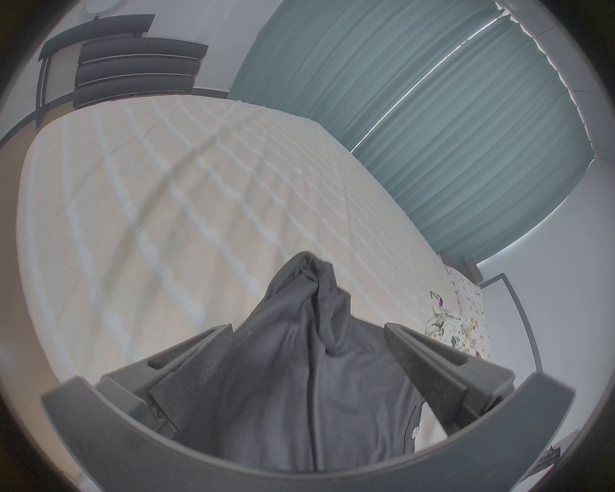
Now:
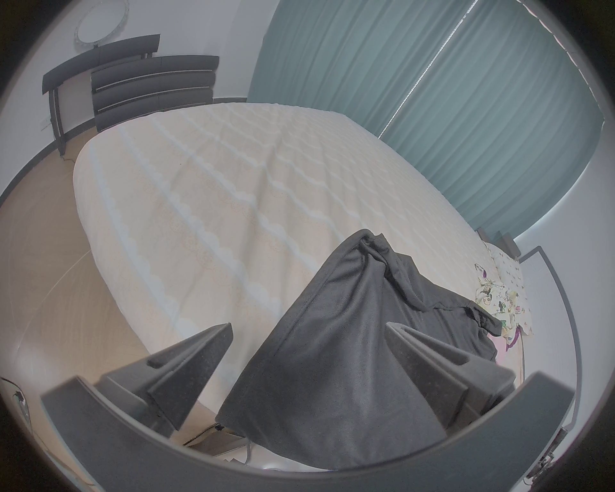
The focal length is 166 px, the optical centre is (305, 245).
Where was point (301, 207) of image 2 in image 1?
[194, 224]
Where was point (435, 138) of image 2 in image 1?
[408, 158]
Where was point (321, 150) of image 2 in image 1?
[261, 155]
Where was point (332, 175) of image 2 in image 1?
[260, 184]
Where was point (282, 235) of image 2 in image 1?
[154, 260]
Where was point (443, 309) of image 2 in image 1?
[374, 356]
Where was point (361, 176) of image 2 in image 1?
[303, 188]
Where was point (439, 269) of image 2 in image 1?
[380, 304]
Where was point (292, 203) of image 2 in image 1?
[184, 218]
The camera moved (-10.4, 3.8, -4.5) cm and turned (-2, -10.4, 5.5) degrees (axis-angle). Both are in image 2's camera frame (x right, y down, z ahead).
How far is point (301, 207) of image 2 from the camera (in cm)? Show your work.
Same point in image 1: (194, 224)
Lens distortion: too large to triangulate
Depth by eye ≈ 25.8 cm
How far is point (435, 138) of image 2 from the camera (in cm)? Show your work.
Same point in image 1: (408, 158)
Lens distortion: too large to triangulate
Depth by eye ≈ 100.8 cm
